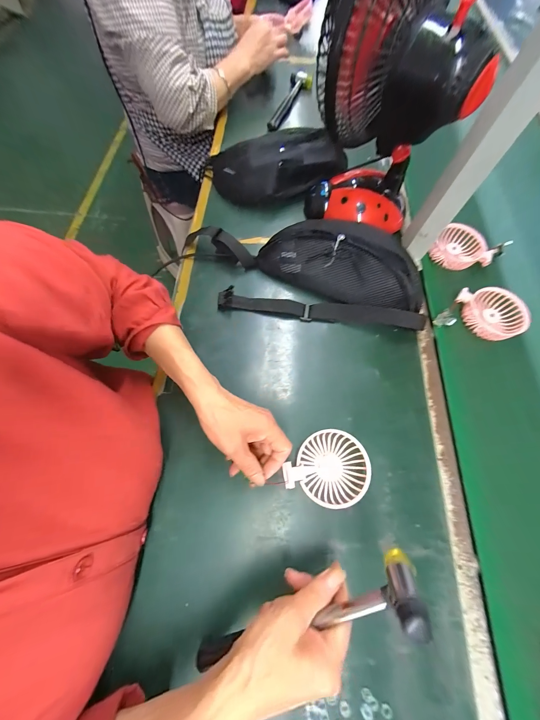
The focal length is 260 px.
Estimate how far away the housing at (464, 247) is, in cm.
47.8
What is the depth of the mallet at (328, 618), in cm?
23.8
